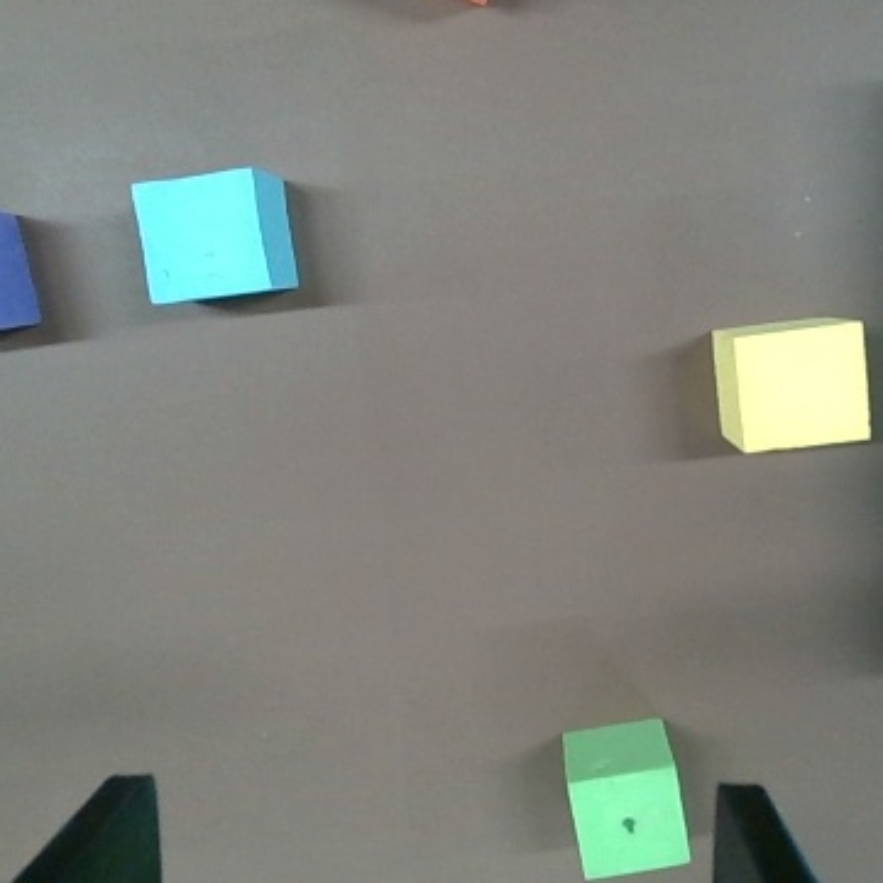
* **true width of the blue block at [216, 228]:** 7.1 centimetres.
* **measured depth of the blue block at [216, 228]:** 46.1 centimetres.
